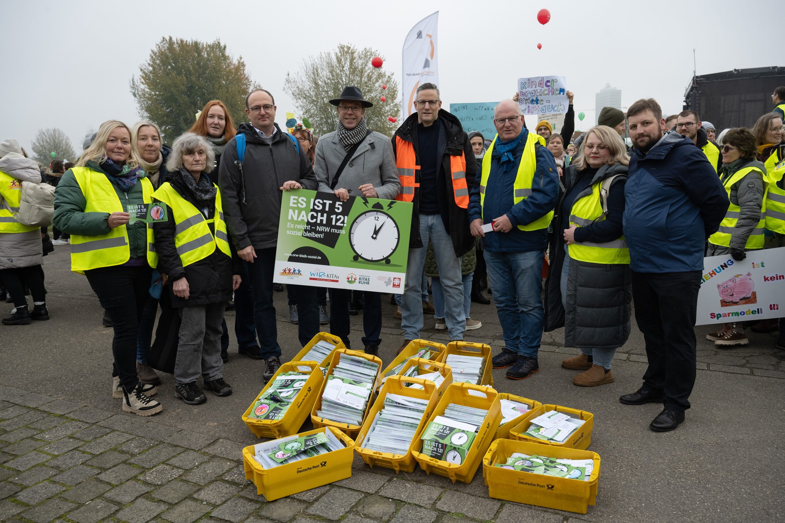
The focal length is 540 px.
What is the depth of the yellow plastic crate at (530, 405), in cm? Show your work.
Opposite edges: (513, 394), (507, 438)
Physical size ≈ 27.3 cm
Size in the image = √((513 − 507)² + (438 − 394)²) = 44 px
Distance from the camera = focal length × physical size / size in the image = 540 × 27.3 / 44 = 335.0 cm
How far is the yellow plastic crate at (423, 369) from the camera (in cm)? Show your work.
Opposite edges: (407, 361), (451, 383)
Physical size ≈ 34.9 cm
Size in the image = √((451 − 407)² + (383 − 361)²) = 49 px
Distance from the camera = focal length × physical size / size in the image = 540 × 34.9 / 49 = 384.6 cm
